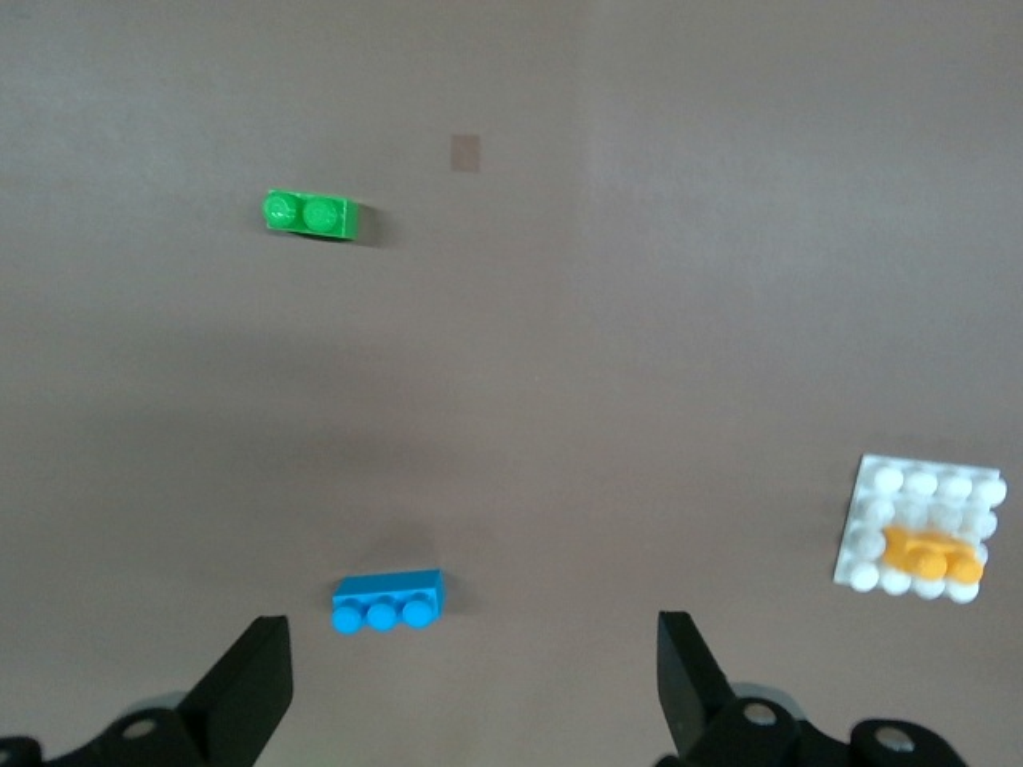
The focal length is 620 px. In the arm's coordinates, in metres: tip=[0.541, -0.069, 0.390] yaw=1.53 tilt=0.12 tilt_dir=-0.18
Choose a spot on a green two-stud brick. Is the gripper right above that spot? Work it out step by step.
Green two-stud brick: at (290, 211)
Where the gripper would land: (512, 368)
Gap right in the image ~ -0.168 m
Gap up in the image ~ 0.134 m
Image right, in the arm's axes = (cos(yaw), sin(yaw)) = (cos(1.53), sin(1.53)) = (0.041, 0.999)
Image up, in the arm's axes = (-sin(yaw), cos(yaw)) = (-0.999, 0.041)
Move = gap right * image right + gap up * image up = -0.168 * (0.041, 0.999) + 0.134 * (-0.999, 0.041) = (-0.141, -0.162) m
Goal = tip + move = (0.541, -0.069) + (-0.141, -0.162) = (0.400, -0.231) m
Length of the move = sqrt((-0.141)**2 + (-0.162)**2) = 0.215 m
Lined up (within 0.02 m)? 0.215 >= 0.02, so no
